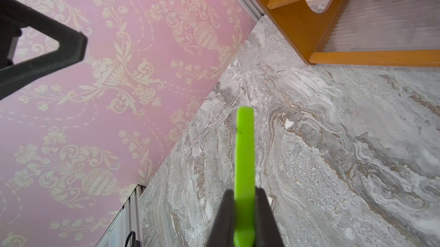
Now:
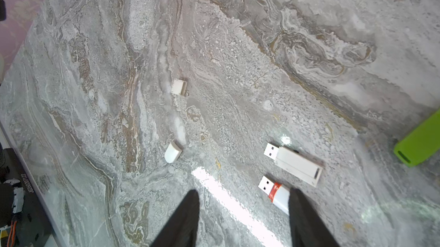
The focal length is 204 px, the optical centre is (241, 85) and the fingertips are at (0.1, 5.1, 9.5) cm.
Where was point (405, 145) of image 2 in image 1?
out of view
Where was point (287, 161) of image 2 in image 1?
out of view
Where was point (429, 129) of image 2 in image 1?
out of view
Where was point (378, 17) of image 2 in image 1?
out of view
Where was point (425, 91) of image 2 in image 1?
out of view
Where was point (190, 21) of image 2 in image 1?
[279, 148]
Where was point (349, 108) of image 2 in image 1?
out of view
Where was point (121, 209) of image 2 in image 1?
out of view
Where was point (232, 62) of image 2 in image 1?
[313, 185]
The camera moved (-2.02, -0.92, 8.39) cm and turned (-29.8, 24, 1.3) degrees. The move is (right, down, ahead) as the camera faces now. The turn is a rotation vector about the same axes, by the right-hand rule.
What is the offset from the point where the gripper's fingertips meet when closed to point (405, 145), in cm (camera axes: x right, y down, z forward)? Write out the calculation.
In image 1: out of view, so can't triangulate
Depth by eye ≈ 16.0 cm
Right of the camera ≈ 12.9 cm
Down from the camera ≈ 4.4 cm
Offset = (right, down, depth) − fingertips = (12.9, 4.4, 16.0) − (0.1, 5.1, 9.5) = (12.8, -0.7, 6.5) cm
Between the fingers? no
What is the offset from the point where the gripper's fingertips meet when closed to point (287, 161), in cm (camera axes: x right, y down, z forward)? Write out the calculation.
In image 1: out of view, so can't triangulate
Depth by eye ≈ 19.2 cm
Right of the camera ≈ 4.3 cm
Down from the camera ≈ 6.7 cm
Offset = (right, down, depth) − fingertips = (4.3, 6.7, 19.2) − (0.1, 5.1, 9.5) = (4.2, 1.6, 9.7) cm
Between the fingers? no
